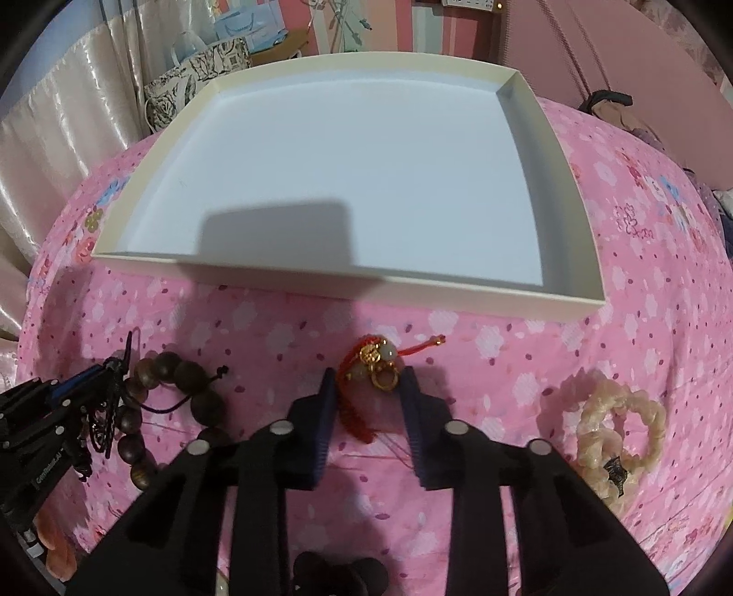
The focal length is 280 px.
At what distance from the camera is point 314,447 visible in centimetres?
6.8

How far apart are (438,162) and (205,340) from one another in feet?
0.603

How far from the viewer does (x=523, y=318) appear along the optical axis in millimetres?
130

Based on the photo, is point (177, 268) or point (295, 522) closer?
point (295, 522)

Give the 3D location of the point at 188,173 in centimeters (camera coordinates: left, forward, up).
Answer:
(15.7, 19.4, 11.2)

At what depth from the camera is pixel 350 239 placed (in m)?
0.154

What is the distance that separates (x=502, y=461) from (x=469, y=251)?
11.4 centimetres

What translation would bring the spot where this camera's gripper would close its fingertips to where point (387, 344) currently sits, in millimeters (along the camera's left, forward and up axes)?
(-8, 2, 16)

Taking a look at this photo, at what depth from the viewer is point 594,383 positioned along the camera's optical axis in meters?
0.112

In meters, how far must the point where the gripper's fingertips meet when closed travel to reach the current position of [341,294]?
0.042

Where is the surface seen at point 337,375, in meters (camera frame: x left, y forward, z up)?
(0.013, 0.124, -0.034)

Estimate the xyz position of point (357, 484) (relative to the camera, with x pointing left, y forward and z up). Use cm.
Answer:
(0.5, 10.9, -8.4)

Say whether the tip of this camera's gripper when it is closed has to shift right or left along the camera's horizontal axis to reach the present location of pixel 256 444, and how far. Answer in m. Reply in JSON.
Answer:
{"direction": "left", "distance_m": 0.031}

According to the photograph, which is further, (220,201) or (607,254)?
(220,201)

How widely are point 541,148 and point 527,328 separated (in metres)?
0.134

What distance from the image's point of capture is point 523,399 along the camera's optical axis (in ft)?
0.382

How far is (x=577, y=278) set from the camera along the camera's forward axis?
0.388ft

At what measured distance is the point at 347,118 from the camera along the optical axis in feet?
0.643

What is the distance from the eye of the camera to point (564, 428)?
0.107m

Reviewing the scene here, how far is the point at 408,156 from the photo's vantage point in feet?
0.571

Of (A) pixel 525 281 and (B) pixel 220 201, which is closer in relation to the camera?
(A) pixel 525 281

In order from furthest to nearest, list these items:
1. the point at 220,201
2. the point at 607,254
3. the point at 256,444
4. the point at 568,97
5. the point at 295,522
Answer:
1. the point at 568,97
2. the point at 220,201
3. the point at 607,254
4. the point at 295,522
5. the point at 256,444

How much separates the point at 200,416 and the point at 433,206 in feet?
0.560

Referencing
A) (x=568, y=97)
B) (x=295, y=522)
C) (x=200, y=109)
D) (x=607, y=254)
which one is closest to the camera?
(x=295, y=522)

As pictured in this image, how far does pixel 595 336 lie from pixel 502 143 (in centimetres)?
15.5

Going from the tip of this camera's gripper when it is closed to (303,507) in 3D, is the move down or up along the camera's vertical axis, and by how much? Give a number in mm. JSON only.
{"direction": "down", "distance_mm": 62}

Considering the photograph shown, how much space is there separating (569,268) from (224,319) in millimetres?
194
